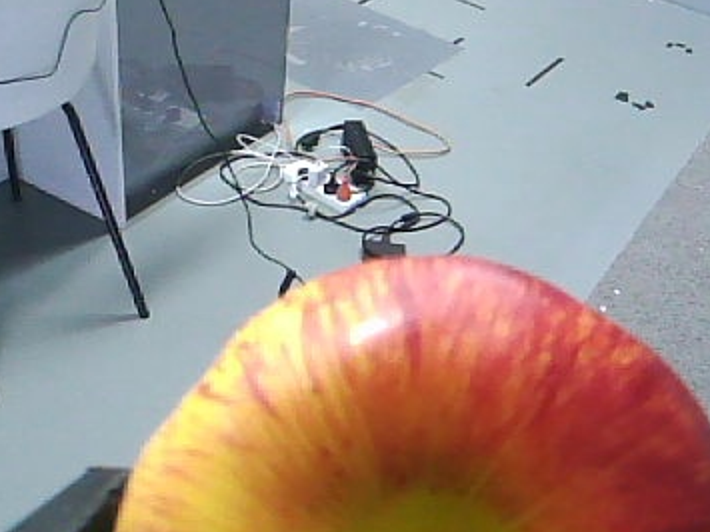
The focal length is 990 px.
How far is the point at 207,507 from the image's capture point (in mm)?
98

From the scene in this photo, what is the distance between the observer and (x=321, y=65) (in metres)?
3.032

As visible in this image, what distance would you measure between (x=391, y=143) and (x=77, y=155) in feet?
2.824

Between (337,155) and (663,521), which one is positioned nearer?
(663,521)

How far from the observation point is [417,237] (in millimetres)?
2370

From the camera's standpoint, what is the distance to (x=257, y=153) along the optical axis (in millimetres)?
2571

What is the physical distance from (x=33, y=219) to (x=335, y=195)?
2.242 ft

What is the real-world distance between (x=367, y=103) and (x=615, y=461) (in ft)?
9.247

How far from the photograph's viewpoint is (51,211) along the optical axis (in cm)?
230.4

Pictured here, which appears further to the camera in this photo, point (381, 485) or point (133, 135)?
point (133, 135)

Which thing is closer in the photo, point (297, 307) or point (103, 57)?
point (297, 307)

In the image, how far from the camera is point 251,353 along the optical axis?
106 millimetres

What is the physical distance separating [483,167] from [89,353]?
3.909 ft

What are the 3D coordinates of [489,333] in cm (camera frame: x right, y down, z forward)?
(1.4, 0.7, 10.0)

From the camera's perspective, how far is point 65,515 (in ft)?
0.354

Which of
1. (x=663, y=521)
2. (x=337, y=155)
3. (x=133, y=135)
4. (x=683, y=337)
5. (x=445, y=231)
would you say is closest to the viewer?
(x=663, y=521)

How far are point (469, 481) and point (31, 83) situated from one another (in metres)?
1.675

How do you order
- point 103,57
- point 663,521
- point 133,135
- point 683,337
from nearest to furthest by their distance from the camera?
point 663,521 → point 683,337 → point 103,57 → point 133,135

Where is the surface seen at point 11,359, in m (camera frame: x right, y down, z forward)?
(-0.645, 0.177, 1.926)

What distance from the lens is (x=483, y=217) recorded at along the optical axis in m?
2.467

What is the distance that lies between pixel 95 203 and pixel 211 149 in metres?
0.345

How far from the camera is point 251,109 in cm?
256.3

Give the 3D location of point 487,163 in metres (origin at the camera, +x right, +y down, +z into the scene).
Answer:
(0.360, -0.282, 2.679)
